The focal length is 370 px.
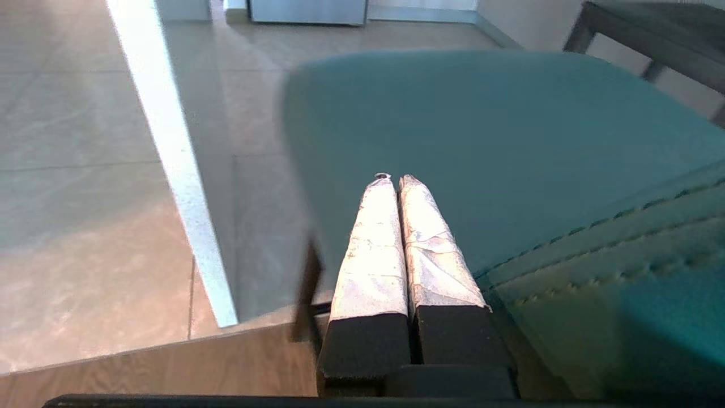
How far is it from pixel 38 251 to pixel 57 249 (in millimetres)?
39

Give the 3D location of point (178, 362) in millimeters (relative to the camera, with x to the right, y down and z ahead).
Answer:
(-375, 311, 738)

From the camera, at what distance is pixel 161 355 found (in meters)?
0.745

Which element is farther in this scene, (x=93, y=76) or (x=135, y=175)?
(x=93, y=76)

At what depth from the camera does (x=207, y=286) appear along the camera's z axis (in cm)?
68.3

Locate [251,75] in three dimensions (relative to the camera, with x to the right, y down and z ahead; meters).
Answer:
(-0.490, -0.578, 1.591)

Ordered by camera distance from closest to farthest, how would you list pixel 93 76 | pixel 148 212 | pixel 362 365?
1. pixel 362 365
2. pixel 148 212
3. pixel 93 76

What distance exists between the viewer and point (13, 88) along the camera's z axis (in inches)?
52.85

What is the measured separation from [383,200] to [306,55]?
6.043ft

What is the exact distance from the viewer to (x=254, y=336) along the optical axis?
795mm

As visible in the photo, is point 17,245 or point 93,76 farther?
point 93,76

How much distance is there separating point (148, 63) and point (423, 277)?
416 mm

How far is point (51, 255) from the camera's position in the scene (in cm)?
87.3

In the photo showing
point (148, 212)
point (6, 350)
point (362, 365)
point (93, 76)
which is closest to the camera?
point (362, 365)

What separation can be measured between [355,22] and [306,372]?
1.936 meters

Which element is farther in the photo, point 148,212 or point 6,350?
point 148,212

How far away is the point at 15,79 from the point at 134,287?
46.34 inches

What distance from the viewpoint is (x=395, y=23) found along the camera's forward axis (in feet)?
7.253

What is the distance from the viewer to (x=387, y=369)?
0.069 m

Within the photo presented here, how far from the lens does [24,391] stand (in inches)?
26.57

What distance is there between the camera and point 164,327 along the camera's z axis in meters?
0.786

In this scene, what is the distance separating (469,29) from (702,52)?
5.944ft

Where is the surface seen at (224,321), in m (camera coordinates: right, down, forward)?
(-0.299, 0.238, 0.782)
